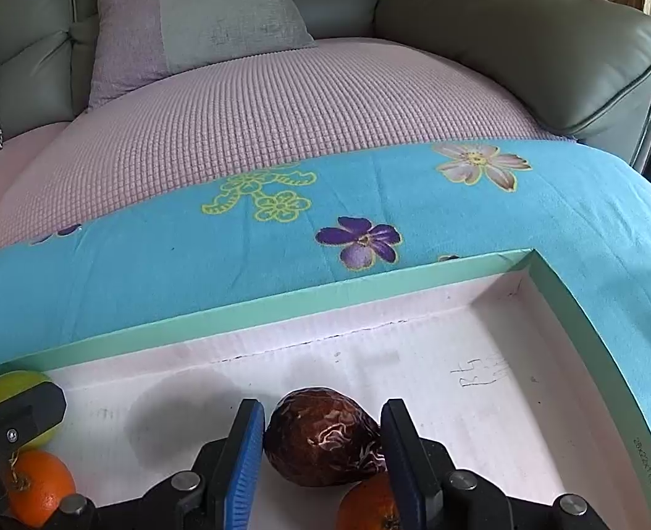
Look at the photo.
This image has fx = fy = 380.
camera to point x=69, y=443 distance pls Approximately 13.6 cm
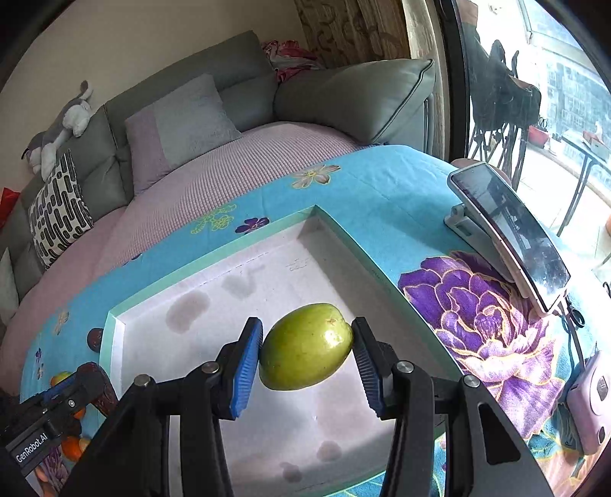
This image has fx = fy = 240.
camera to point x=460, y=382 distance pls Approximately 6.3 cm
